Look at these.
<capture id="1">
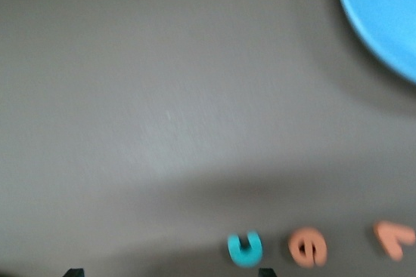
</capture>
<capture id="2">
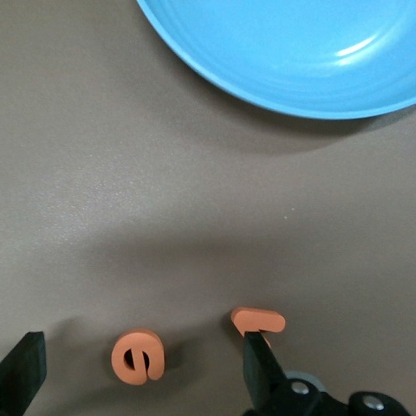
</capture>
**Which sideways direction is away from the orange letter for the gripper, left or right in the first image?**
left

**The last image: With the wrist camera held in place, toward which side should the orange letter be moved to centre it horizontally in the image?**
right

